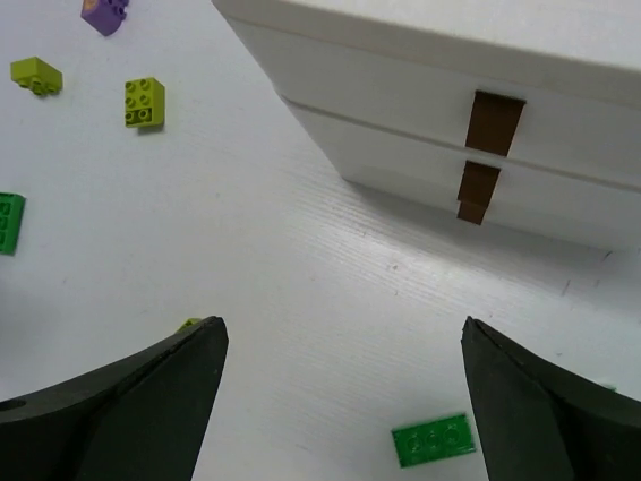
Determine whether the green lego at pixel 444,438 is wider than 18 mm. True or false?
true
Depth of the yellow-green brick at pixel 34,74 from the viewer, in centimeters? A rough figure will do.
about 45 cm
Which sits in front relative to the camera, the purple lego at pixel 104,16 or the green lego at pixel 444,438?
the green lego
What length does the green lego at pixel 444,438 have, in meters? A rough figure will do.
about 0.06 m
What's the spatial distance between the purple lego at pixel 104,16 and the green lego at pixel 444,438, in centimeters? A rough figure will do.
about 53 cm
